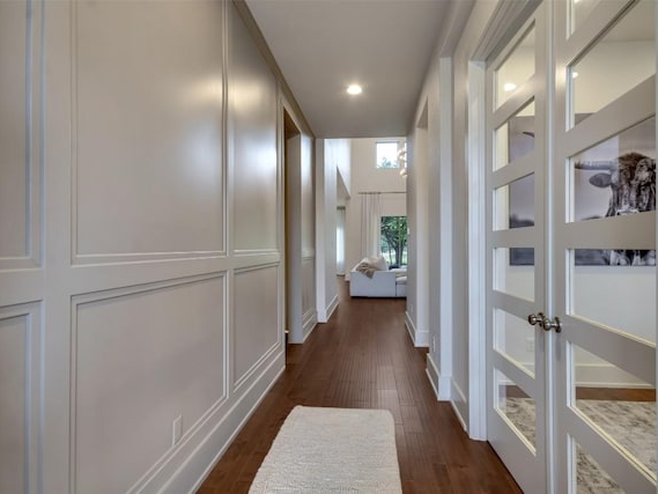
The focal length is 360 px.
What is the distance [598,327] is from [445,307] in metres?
1.41

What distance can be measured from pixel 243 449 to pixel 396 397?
1130mm

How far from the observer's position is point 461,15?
2.00 metres

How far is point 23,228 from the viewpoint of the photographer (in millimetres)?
861

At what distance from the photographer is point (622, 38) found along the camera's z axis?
955 mm

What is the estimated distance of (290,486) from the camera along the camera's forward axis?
1.59 m

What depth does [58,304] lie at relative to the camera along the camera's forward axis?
0.94 m

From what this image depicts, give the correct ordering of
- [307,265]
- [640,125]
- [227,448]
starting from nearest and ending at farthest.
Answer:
1. [640,125]
2. [227,448]
3. [307,265]

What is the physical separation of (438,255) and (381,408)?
1.12 meters

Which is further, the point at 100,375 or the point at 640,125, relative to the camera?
the point at 100,375

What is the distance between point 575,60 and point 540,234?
1.96 ft

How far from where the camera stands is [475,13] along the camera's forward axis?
1.87 meters

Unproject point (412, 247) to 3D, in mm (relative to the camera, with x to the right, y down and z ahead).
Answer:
(981, -1, 4170)

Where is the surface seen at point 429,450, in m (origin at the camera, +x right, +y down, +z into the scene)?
(0.53, 1.07, 1.87)

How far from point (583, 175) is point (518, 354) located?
854 millimetres

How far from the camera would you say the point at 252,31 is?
2.39 m

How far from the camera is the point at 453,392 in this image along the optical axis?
2356 mm

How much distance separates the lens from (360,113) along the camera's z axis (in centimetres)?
400

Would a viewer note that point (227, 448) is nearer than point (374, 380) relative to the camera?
Yes

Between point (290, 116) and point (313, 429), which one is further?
point (290, 116)

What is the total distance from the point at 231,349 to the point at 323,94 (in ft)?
8.45

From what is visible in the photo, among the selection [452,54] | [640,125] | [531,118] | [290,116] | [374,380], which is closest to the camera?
[640,125]

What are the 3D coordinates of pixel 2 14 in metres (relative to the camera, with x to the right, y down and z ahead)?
(-0.71, -0.51, 0.81)
